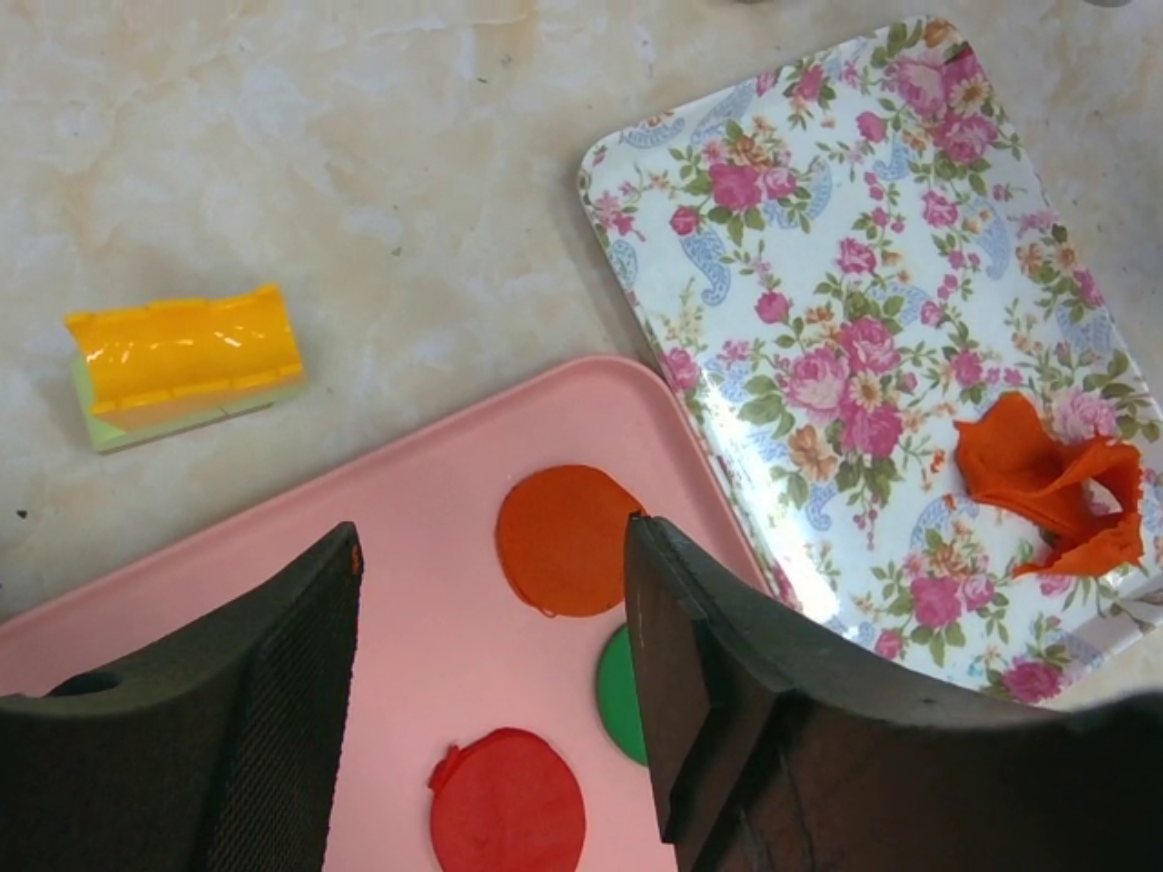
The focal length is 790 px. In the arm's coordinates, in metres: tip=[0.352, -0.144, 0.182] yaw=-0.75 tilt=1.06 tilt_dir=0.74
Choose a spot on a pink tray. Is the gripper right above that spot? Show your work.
Pink tray: at (411, 564)
Where the gripper would land: (442, 559)
Offset right in the image ≈ -0.012 m
Offset up in the image ≈ -0.002 m
Image right, in the arm's axes = (cos(yaw), sin(yaw)) = (cos(-0.75), sin(-0.75)) = (0.732, -0.682)
Image up, in the arm's axes = (-sin(yaw), cos(yaw)) = (0.682, 0.732)
Move = offset right × image right + offset up × image up = -0.012 × (0.732, -0.682) + (-0.002) × (0.682, 0.732) = (-0.010, 0.007) m
Target = tip + move = (0.352, -0.144) + (-0.010, 0.007) = (0.342, -0.137) m
Distance to move = √((-0.010)² + 0.007²) = 0.012 m
Lined up (within 0.02 m)? 0.012 < 0.02, so yes
